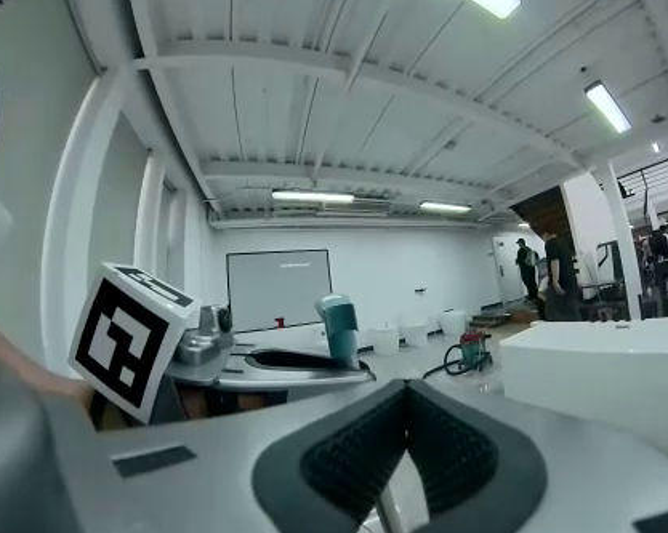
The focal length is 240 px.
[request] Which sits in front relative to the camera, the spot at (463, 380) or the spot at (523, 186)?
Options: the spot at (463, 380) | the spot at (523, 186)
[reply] the spot at (463, 380)
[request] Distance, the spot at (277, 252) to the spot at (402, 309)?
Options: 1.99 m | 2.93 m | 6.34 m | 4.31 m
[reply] 2.93 m
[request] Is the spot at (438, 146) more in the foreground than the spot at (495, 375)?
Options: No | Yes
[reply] No
